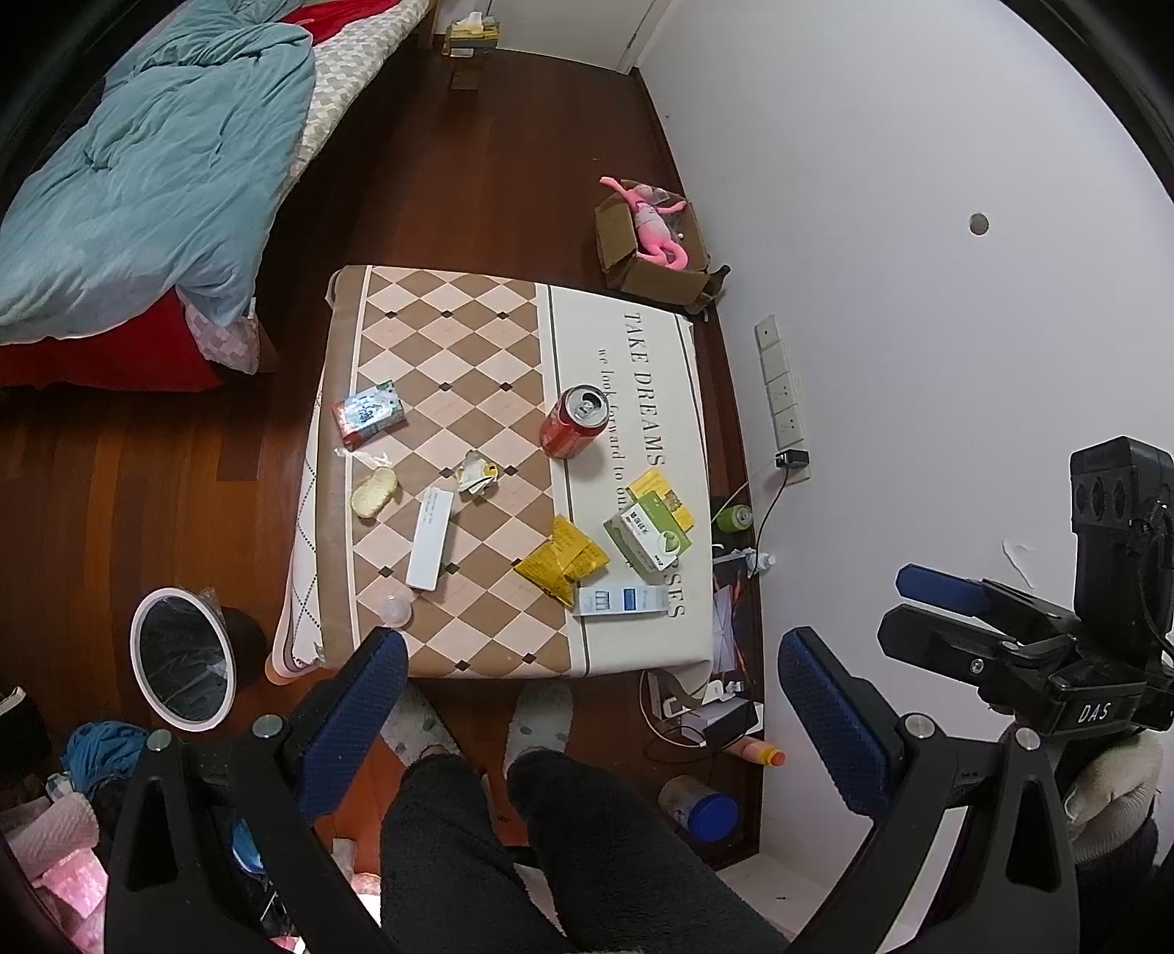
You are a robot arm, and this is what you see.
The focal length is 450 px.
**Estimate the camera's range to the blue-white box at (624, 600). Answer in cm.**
56.2 cm

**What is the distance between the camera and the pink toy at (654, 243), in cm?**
113.2 cm

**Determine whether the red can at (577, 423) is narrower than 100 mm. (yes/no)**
yes

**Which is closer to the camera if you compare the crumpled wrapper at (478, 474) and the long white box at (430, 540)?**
the long white box

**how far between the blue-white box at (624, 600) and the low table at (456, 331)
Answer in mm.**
443 mm

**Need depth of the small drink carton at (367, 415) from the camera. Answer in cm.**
50.2 cm

